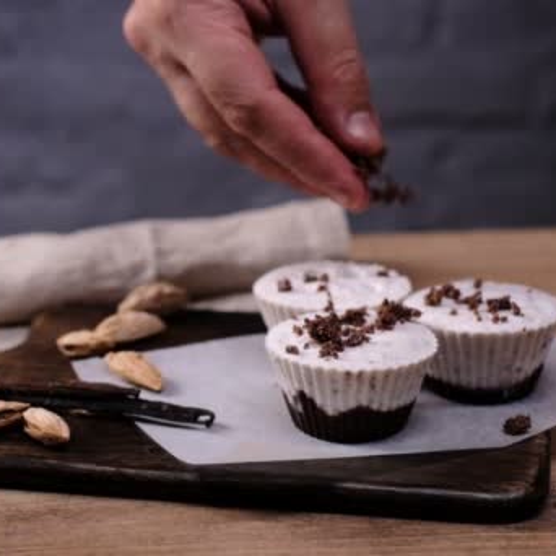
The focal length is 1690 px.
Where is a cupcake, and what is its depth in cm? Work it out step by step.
Location: (351, 369)
Edges: (278, 381), (431, 358)
Size in pixels = sqrt((431 - 278)^2 + (381 - 358)^2) = 155 px
Actual size: about 6.2 cm
Depth = focal length * actual size / size in pixels = 1690 * 6.2 / 155 = 67.6 cm
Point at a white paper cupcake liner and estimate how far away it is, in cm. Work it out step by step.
Location: (350, 386)
Edges: (278, 381), (420, 387)
Size in pixels = sqrt((420 - 278)^2 + (387 - 381)^2) = 142 px
Actual size: about 5.6 cm
Depth = focal length * actual size / size in pixels = 1690 * 5.6 / 142 = 66.6 cm
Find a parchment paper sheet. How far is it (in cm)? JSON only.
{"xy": [426, 428], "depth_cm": 68.6}
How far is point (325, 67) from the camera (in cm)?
76.6
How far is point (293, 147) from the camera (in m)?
0.743
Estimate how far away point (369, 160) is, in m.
0.788
